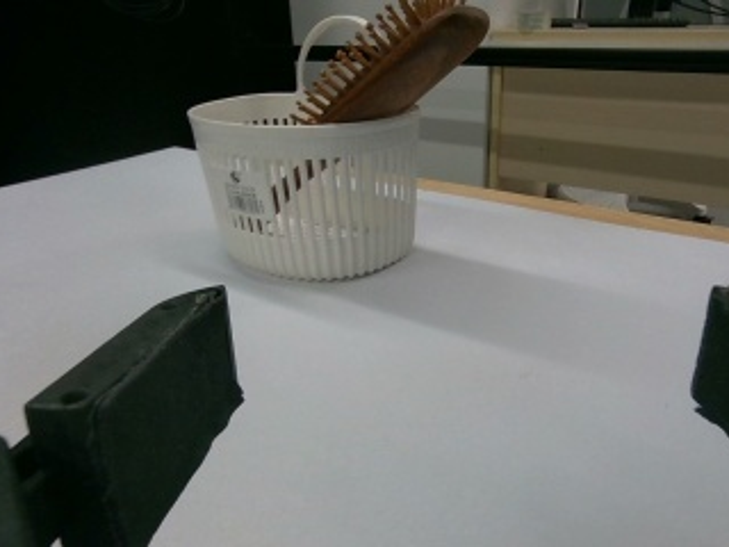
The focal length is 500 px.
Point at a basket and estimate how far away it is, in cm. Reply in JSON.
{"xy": [310, 183], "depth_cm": 29.2}
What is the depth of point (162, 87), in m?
1.47
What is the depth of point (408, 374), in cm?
23.9
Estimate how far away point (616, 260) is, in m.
0.34
